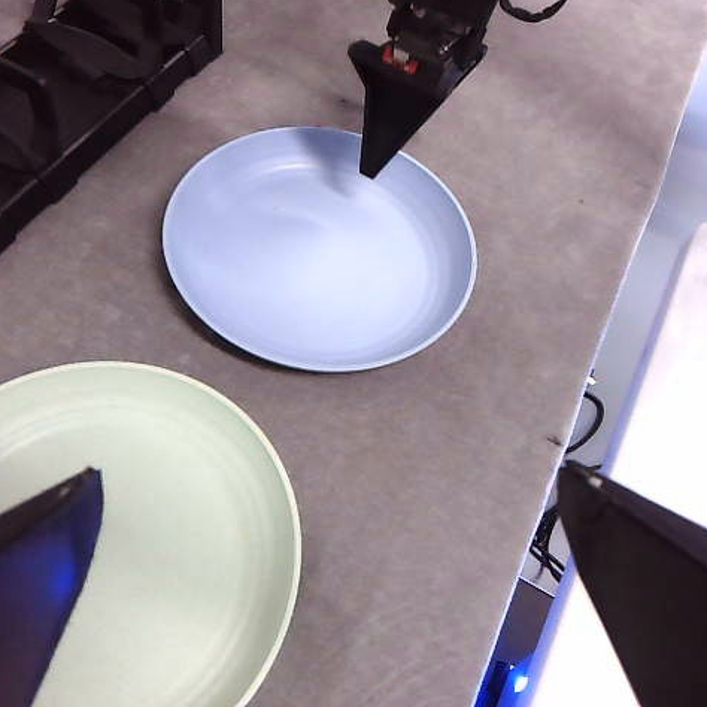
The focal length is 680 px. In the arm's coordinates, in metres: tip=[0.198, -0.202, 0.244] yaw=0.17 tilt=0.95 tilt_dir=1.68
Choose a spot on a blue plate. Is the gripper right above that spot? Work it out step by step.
Blue plate: pixel (325, 267)
Spot straight below the gripper: (294, 694)
Error right in the picture ≈ 0.015 m
Error up in the picture ≈ 0.251 m
Picture right, in the arm's axes = (cos(yaw), sin(yaw)) = (cos(0.17), sin(0.17)) = (0.986, 0.169)
Picture up, in the arm's axes = (-sin(yaw), cos(yaw)) = (-0.169, 0.986)
Move = error right × picture right + error up × picture up = 0.015 × (0.986, 0.169) + 0.251 × (-0.169, 0.986) = (-0.028, 0.250) m
Target = tip + move = (0.198, -0.202) + (-0.028, 0.250) = (0.170, 0.048) m
Distance to move = √((-0.028)² + 0.250²) = 0.252 m
Lined up (within 0.02 m)? 0.252 ≥ 0.02, so no
